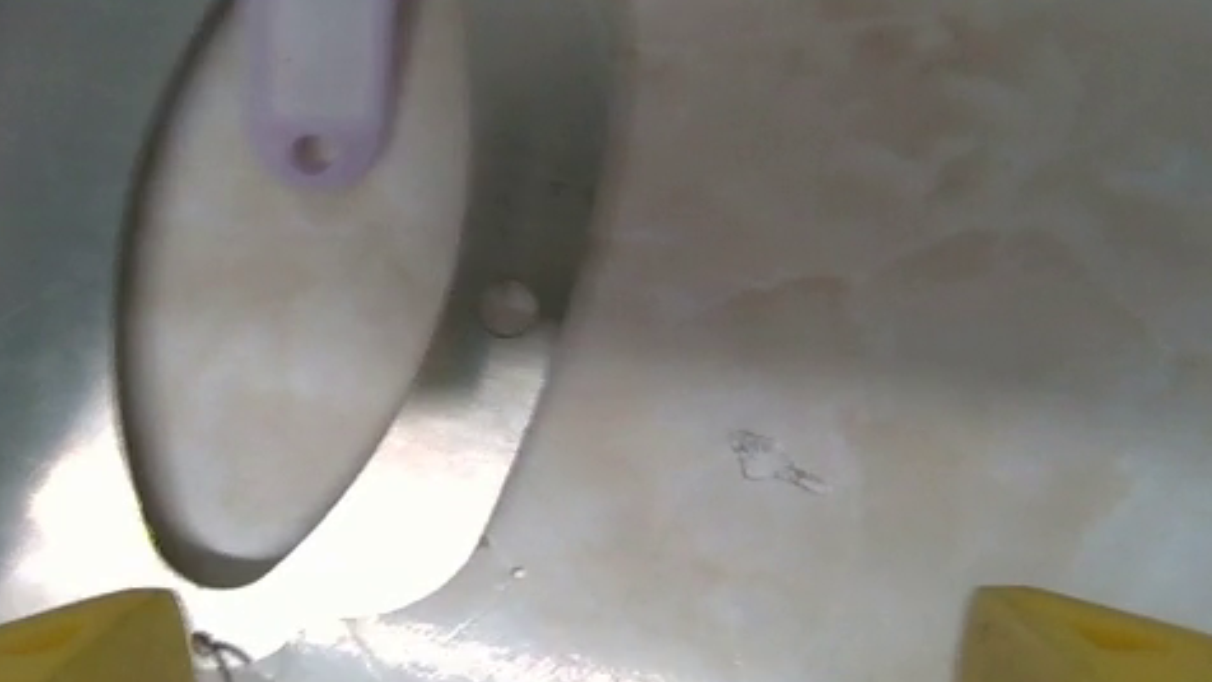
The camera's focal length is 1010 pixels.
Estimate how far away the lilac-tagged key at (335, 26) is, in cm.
16.2
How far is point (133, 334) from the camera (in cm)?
16.5
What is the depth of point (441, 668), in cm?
16.5
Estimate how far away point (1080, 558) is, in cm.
15.8
